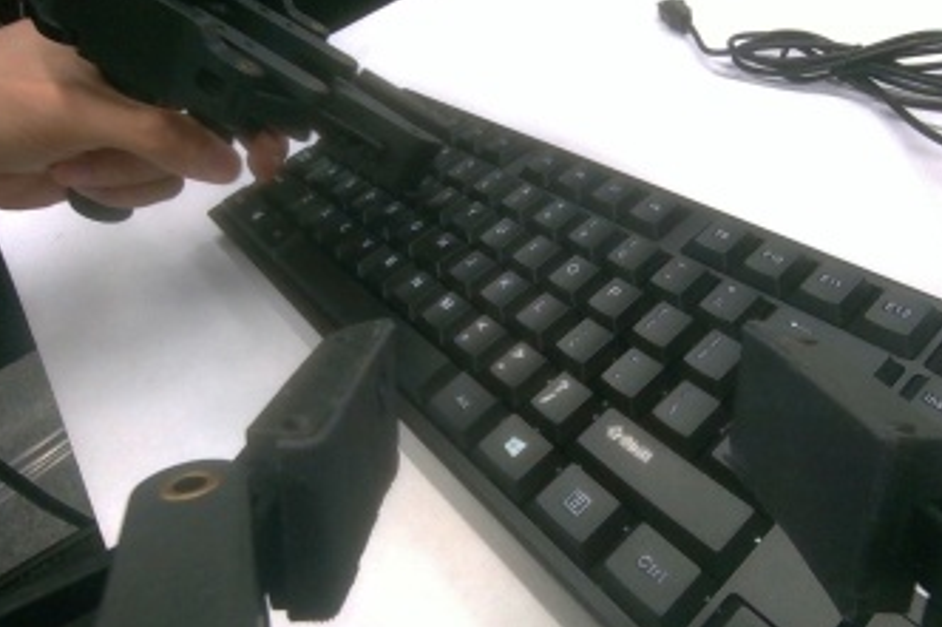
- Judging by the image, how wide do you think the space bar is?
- 1.5 cm
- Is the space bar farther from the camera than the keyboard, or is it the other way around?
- the keyboard
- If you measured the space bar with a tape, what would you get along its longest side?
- 4.3 cm
